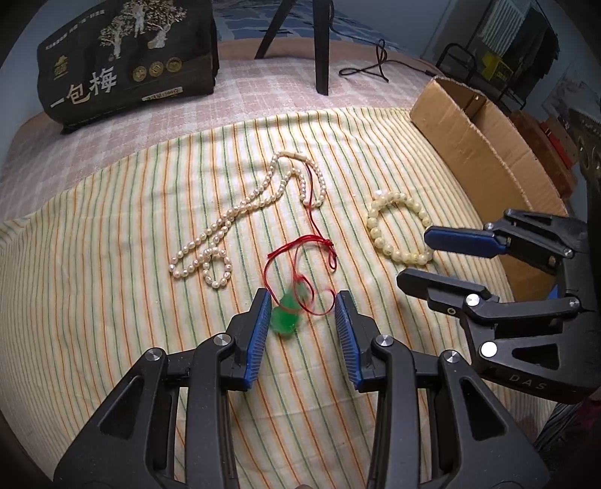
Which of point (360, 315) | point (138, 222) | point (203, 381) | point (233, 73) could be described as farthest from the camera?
point (233, 73)

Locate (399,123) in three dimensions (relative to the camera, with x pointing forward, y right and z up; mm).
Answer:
(221, 110, 127)

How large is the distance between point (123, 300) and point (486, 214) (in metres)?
0.30

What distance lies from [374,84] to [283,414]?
367 millimetres

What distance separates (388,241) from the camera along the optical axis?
0.497 ft

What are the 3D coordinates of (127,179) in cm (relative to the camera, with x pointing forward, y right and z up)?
(13.9, -13.5, 4.4)

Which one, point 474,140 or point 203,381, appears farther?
point 474,140

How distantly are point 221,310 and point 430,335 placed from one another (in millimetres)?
133

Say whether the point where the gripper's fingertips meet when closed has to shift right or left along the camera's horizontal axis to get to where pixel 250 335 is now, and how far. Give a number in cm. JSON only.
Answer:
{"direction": "left", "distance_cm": 1.9}

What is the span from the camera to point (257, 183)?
0.511 feet

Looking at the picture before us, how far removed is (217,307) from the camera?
11.8cm

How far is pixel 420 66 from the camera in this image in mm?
376

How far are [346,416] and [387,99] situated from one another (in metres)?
0.33

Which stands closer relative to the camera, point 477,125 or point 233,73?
point 233,73

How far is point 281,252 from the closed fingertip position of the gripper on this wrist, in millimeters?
28

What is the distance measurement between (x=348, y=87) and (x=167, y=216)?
0.828 ft

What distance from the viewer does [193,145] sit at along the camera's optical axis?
0.529 ft

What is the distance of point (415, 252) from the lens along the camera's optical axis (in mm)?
151

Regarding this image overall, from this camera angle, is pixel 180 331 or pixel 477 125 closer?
pixel 180 331

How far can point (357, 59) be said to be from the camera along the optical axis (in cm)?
30.1

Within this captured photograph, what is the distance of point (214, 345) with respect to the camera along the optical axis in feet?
0.24

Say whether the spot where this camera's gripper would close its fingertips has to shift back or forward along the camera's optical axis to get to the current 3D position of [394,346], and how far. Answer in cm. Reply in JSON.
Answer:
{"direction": "back", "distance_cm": 5.9}

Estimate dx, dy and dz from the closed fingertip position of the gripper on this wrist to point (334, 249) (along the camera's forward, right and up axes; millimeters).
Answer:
(12, 21, 27)

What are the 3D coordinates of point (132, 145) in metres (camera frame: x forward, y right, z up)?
(0.155, -0.151, 0.082)

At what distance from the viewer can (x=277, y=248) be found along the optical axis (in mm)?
138

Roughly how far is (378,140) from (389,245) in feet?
0.36

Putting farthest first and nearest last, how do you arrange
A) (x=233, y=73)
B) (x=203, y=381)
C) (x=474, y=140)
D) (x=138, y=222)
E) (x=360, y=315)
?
(x=233, y=73) > (x=474, y=140) > (x=138, y=222) > (x=360, y=315) > (x=203, y=381)
